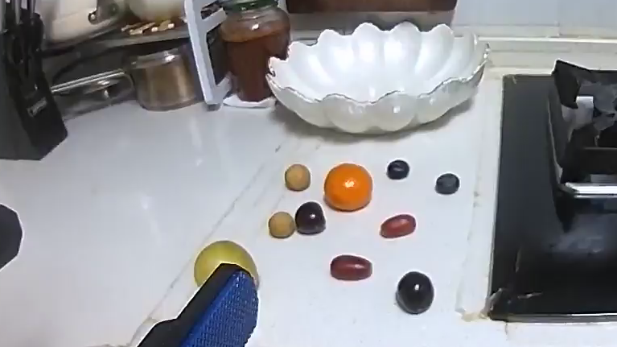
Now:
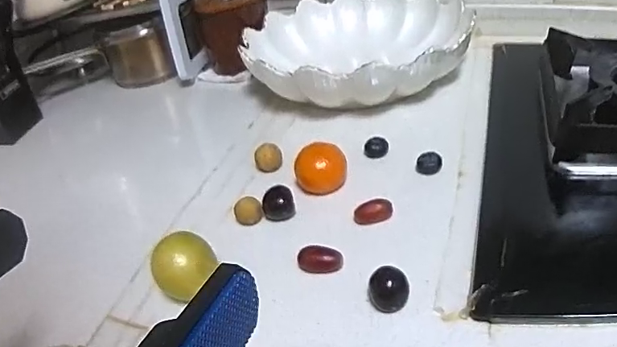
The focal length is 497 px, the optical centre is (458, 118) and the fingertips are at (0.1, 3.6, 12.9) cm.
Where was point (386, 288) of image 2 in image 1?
[413, 291]
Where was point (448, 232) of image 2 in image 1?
[467, 244]
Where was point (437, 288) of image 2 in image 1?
[458, 292]
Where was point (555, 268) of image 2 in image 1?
[565, 273]
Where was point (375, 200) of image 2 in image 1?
[400, 216]
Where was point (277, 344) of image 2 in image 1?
[314, 341]
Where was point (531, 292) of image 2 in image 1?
[543, 294]
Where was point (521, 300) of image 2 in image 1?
[535, 301]
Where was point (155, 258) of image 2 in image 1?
[198, 266]
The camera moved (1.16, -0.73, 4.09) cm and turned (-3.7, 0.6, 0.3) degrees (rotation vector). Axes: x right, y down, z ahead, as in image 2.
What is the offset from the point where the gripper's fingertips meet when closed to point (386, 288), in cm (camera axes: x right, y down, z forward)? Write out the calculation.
Match in image 1: (413, 291)
Lens distortion: small
Corrected for the turn = (413, 291) rotated by (3.7, -0.6, -0.3) degrees = (410, 256)
Disparity in y = 256 − 288 = -32 px
Pixels from centre = 256 − 118 = 138 px
Depth = (focal length × move down − pixels from centre × move ahead) / disparity = (497 × (-0.73) − 138 × 4.09) / (-32) = (-362.81 − 564.42) / (-32) = -927.23 / (-32) = 29.0 cm
Right of the camera ≈ -4.4 cm
Down from the camera ≈ 10.4 cm
Offset = (right, down, depth) − fingertips = (-4.4, 10.4, 29.0) − (0.1, 3.6, 12.9) = (-4.5, 6.8, 16.1) cm
If I closed now, would that point be between the fingertips? no
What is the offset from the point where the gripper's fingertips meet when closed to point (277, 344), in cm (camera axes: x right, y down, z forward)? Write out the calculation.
Match in image 1: (314, 341)
Lens distortion: too large to triangulate
Estimated depth ≈ 27.2 cm
Right of the camera ≈ -11.2 cm
Down from the camera ≈ 14.1 cm
Offset = (right, down, depth) − fingertips = (-11.2, 14.1, 27.2) − (0.1, 3.6, 12.9) = (-11.3, 10.5, 14.3) cm
If I closed now, would that point be between the fingertips? no
